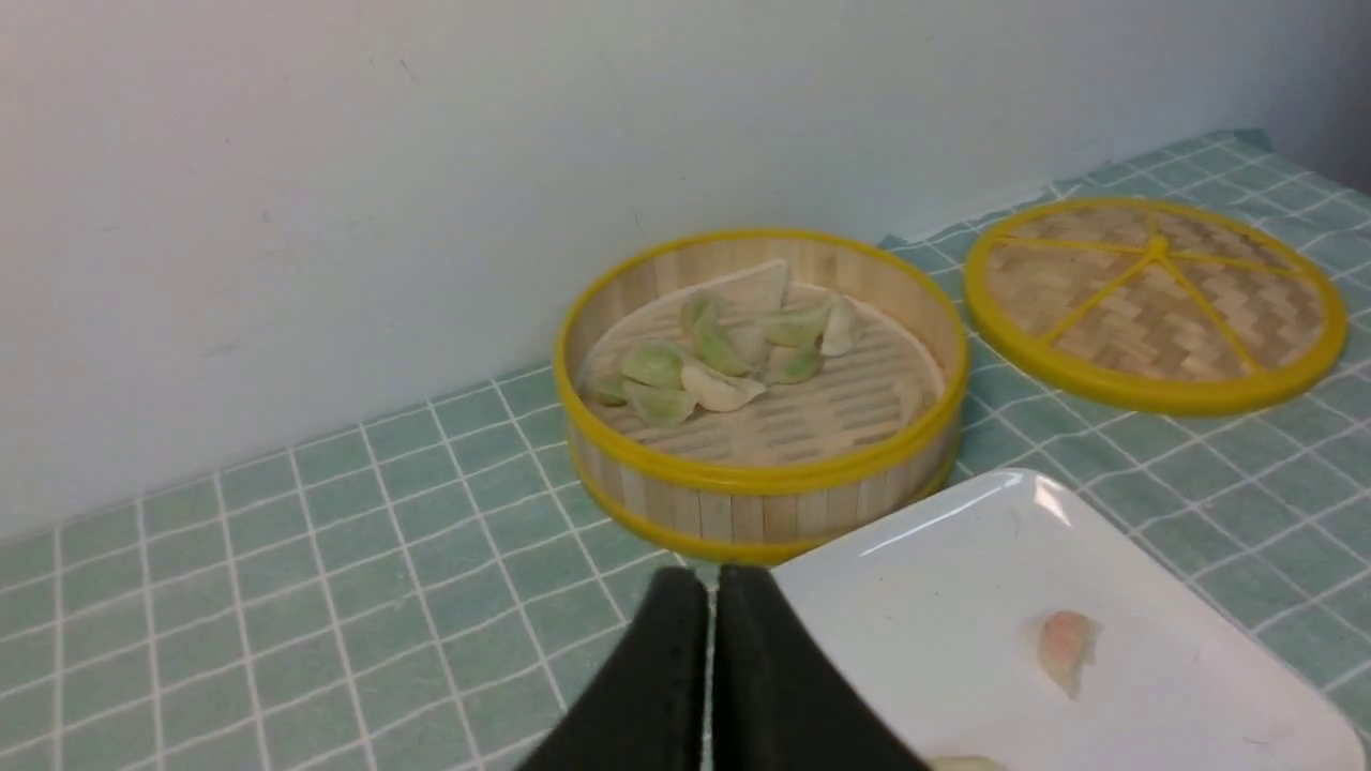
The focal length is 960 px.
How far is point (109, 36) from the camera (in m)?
0.472
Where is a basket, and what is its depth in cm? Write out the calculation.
Pixel: (744, 485)
Edges: (559, 397), (962, 397)
Size in the image = 962 − 559 = 403 px
Physical size ≈ 23.6 cm
Depth = focal length × physical size / size in the image = 960 × 23.6 / 403 = 56.2 cm
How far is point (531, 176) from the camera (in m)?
0.625
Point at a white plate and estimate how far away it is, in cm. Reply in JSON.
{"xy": [921, 595], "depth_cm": 53.1}
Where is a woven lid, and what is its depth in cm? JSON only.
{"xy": [1149, 303], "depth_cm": 68.3}
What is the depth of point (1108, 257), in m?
0.722
